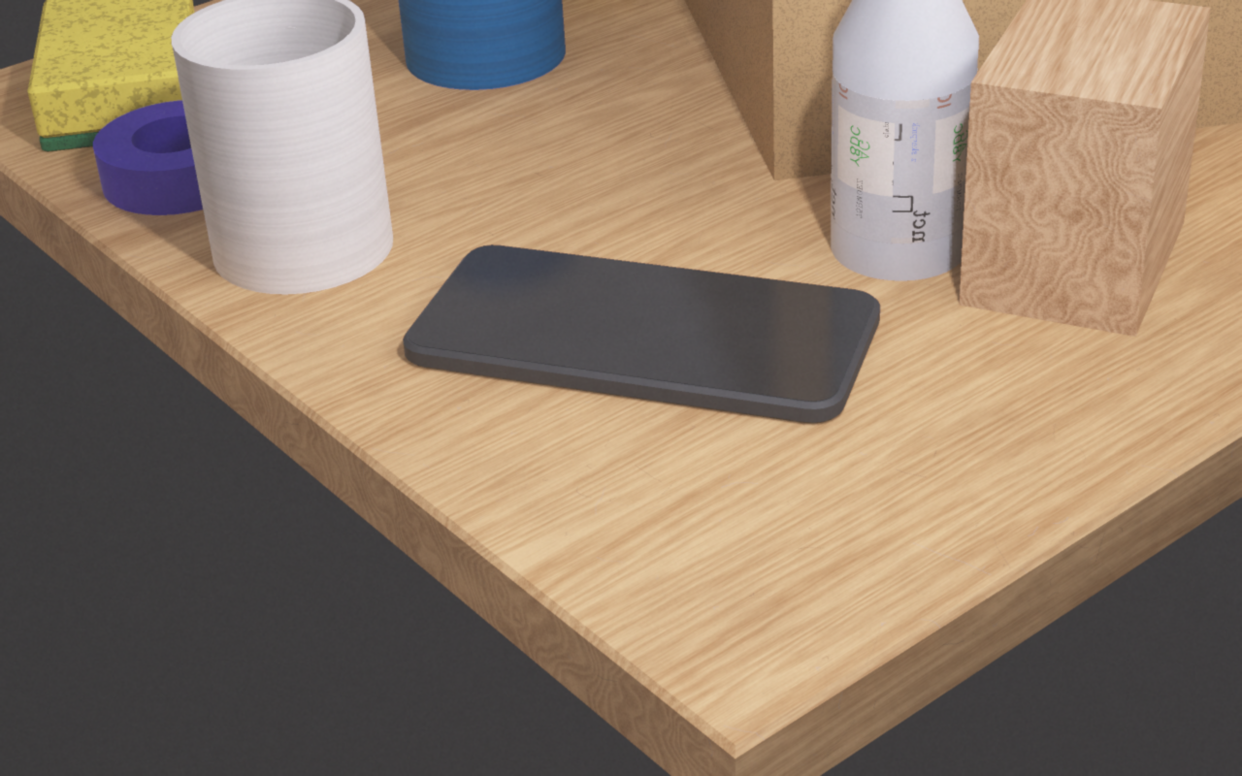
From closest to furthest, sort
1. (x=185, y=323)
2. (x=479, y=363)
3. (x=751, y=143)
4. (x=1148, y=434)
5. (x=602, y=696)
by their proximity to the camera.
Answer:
(x=602, y=696), (x=1148, y=434), (x=479, y=363), (x=185, y=323), (x=751, y=143)

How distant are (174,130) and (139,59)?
4.2 cm

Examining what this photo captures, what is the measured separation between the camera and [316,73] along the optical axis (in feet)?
2.17

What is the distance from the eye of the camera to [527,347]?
0.65 m

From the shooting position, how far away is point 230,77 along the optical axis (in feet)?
2.16

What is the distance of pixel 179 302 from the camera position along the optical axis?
2.307ft

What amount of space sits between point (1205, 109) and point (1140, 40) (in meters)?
0.13

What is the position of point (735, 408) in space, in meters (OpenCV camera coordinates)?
(0.036, 0.007, 0.626)

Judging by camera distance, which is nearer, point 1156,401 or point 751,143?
point 1156,401

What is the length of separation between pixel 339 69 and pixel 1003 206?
227mm

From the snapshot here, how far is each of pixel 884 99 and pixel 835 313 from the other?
7.2 cm

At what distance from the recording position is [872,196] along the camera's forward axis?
0.68 metres

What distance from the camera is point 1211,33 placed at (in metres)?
0.75

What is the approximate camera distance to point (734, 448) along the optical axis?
613 mm

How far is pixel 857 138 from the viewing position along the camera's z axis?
2.190 feet

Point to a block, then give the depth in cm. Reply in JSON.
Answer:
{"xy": [1081, 159], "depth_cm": 62.7}

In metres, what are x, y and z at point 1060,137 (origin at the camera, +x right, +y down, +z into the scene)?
(0.139, -0.079, 0.626)

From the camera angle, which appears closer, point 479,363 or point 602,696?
point 602,696

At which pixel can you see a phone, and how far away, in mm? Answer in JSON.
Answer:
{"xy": [648, 332], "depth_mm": 656}
